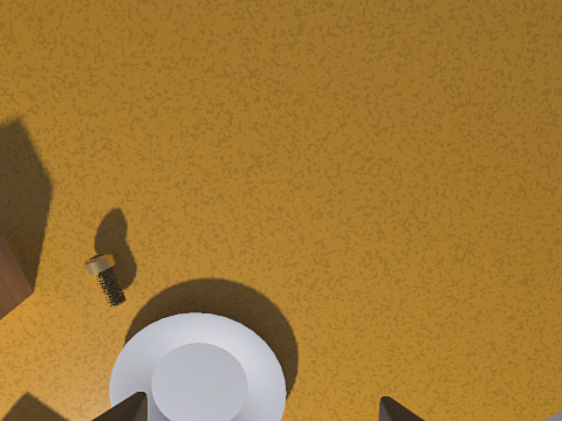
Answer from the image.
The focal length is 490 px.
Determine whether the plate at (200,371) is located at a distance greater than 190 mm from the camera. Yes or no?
yes
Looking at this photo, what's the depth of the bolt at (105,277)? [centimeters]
Roughly 40.8 cm.
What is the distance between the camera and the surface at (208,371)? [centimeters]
Looks like 44.5 cm.
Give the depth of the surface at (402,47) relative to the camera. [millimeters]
About 396 mm.
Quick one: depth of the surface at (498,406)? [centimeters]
46.7 cm, roughly.
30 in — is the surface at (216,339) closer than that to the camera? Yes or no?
yes
